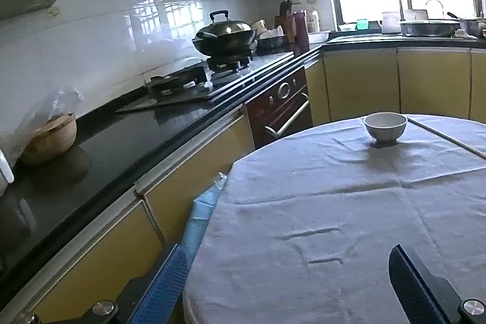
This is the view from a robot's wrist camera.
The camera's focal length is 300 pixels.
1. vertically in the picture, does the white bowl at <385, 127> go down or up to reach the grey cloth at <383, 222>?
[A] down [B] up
[A]
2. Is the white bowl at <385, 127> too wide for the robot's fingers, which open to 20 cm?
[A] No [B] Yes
[A]
